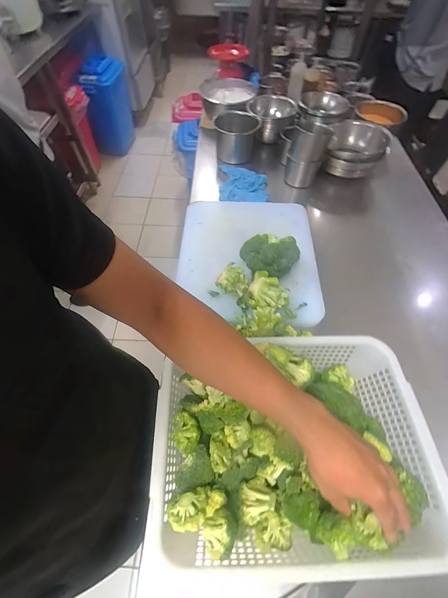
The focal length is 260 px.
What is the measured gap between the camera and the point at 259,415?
434 mm

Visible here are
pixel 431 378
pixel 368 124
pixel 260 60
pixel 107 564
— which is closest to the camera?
pixel 107 564

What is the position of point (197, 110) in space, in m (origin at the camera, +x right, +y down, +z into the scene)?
(-0.162, -1.164, 1.635)

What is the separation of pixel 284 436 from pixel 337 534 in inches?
4.63

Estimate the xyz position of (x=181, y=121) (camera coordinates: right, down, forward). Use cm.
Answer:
(-28.3, -117.7, 175.1)

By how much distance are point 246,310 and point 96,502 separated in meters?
0.40

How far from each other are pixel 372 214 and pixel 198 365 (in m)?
0.83

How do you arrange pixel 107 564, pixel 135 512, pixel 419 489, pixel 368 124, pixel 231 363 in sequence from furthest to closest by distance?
pixel 368 124 > pixel 135 512 > pixel 107 564 > pixel 419 489 > pixel 231 363

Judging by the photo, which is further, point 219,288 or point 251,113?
point 251,113

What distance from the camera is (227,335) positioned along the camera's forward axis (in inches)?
12.85

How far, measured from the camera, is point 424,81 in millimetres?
1382

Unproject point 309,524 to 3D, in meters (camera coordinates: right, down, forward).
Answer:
(0.111, 0.291, 0.342)

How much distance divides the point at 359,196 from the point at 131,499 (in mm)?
1059

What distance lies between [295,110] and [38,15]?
5.740 feet

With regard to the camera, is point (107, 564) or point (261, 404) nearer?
point (261, 404)

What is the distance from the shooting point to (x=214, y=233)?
72.6cm

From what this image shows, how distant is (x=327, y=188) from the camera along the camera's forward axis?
95.7 centimetres

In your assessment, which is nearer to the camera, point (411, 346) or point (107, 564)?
point (107, 564)

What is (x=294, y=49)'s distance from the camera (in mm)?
1551

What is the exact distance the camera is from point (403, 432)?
0.42m

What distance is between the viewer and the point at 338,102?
37.24 inches

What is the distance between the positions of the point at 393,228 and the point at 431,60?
122.5 cm

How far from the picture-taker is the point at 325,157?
833 millimetres
